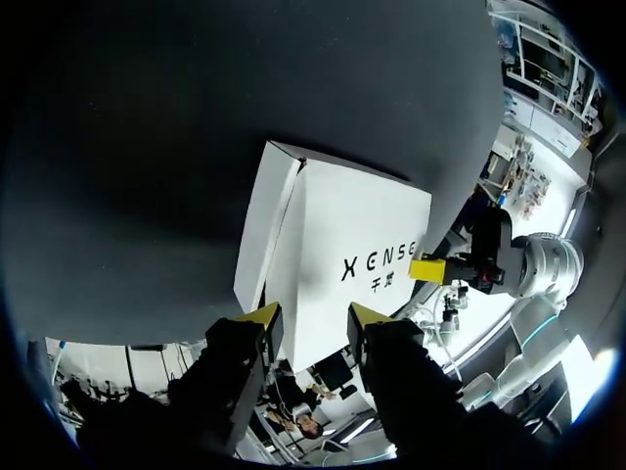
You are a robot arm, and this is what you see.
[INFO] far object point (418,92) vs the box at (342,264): Point (418,92).
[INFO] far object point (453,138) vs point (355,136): Point (453,138).
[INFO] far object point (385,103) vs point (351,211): Point (385,103).
